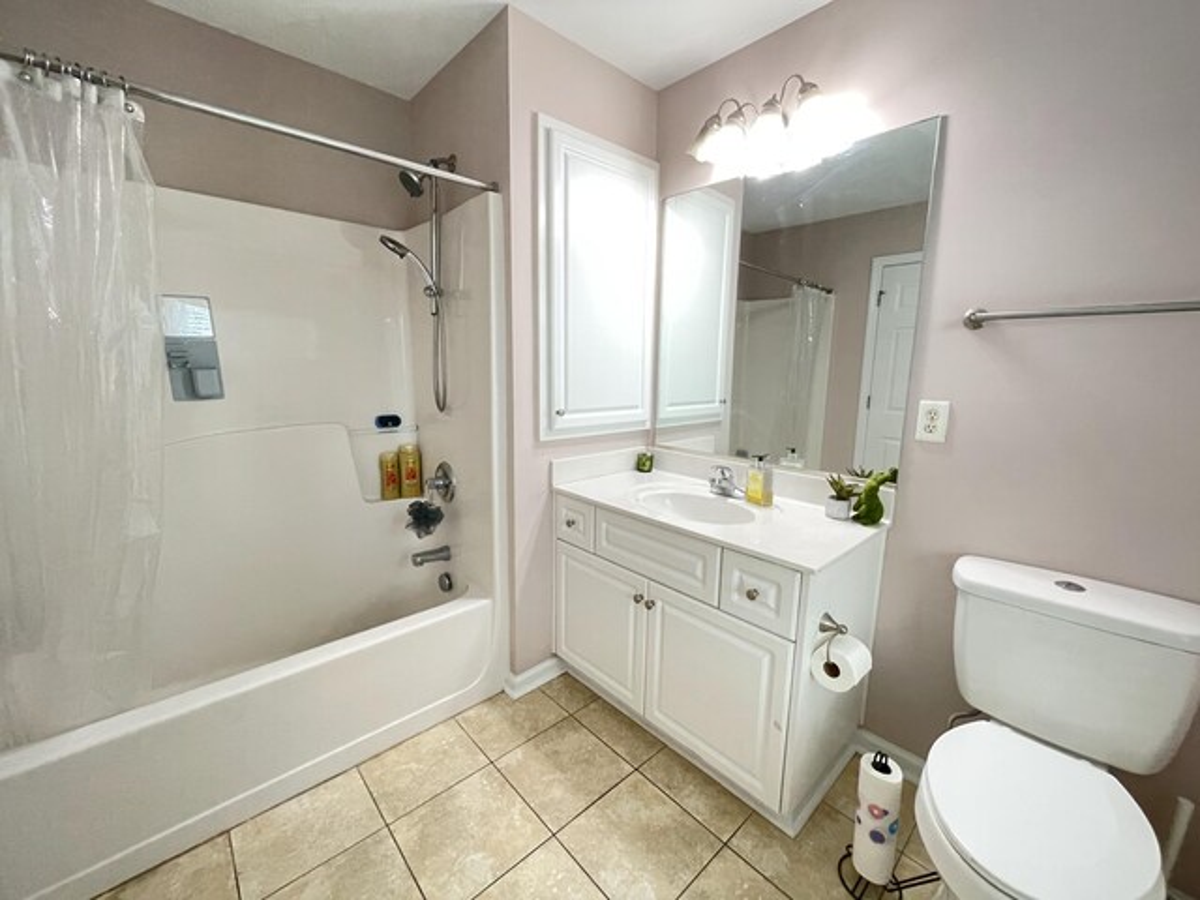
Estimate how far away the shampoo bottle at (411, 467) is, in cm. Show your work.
Edge pixels: (408, 443), (412, 498)
Actual size ~ 24.8 cm
Apparent size = sqrt((412 - 408)**2 + (498 - 443)**2) = 55 px
Focal length ~ 480 px
Distance = focal length * actual size / apparent size = 480 * 24.8 / 55 = 216.4 cm
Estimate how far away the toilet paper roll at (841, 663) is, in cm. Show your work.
Edge pixels: (810, 663), (872, 663)
Actual size ~ 15.4 cm
Apparent size = 872 - 810 = 62 px
Distance = focal length * actual size / apparent size = 480 * 15.4 / 62 = 119.2 cm
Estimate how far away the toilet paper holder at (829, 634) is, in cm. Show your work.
Edge pixels: (836, 619), (813, 655)
Actual size ~ 10.8 cm
Apparent size = sqrt((836 - 813)**2 + (655 - 619)**2) = 43 px
Distance = focal length * actual size / apparent size = 480 * 10.8 / 43 = 120.6 cm
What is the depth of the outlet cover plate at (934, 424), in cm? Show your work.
Edge pixels: (932, 400), (932, 443)
Actual size ~ 12.2 cm
Apparent size = 443 - 400 = 43 px
Distance = focal length * actual size / apparent size = 480 * 12.2 / 43 = 136.2 cm
